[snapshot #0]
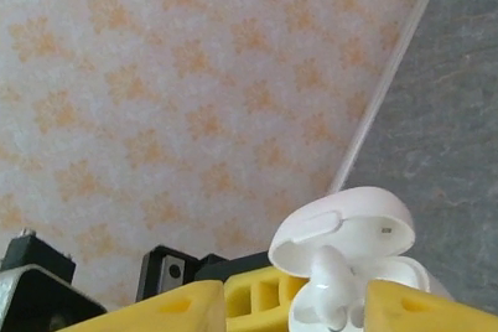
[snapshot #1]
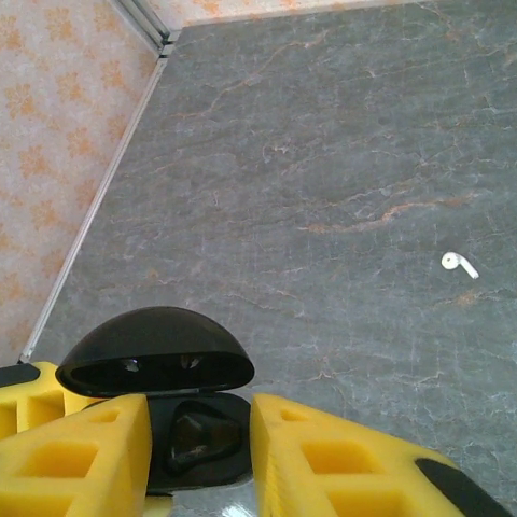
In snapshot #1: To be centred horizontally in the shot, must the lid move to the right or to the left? Right
